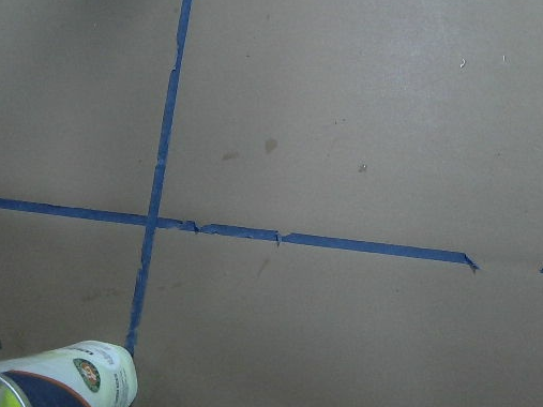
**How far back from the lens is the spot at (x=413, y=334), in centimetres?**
46.2 centimetres

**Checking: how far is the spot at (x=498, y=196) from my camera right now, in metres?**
0.482 metres

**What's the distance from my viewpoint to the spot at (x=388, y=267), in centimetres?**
47.4 centimetres

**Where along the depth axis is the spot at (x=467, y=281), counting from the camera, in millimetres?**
469 millimetres

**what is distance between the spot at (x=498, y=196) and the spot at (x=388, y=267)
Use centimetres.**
12.9 centimetres

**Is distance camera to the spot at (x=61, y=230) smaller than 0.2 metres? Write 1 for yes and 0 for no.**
0

